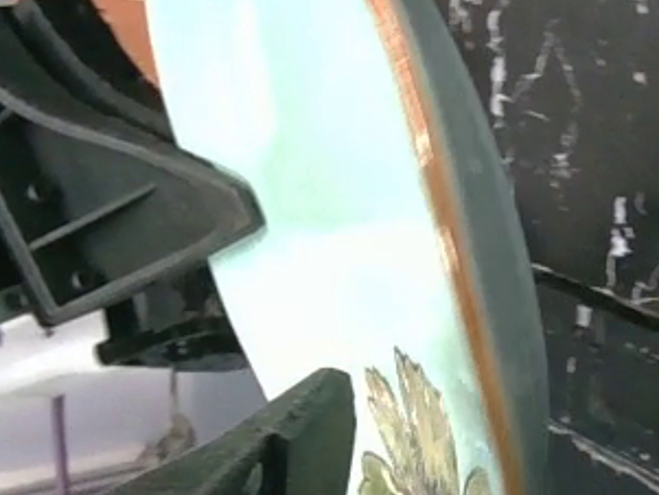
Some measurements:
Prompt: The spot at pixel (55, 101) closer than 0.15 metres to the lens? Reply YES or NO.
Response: NO

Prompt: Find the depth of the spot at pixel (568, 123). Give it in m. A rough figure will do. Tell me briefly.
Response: About 0.43 metres from the camera.

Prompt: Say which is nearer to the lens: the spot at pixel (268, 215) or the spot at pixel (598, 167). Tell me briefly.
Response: the spot at pixel (268, 215)

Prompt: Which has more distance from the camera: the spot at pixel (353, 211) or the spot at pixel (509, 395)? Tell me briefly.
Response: That would be the spot at pixel (353, 211).

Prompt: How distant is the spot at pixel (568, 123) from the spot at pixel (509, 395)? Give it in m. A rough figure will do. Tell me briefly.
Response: My estimate is 0.34 metres.

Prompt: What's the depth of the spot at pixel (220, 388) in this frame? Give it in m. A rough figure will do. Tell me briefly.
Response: I'd estimate 0.83 metres.

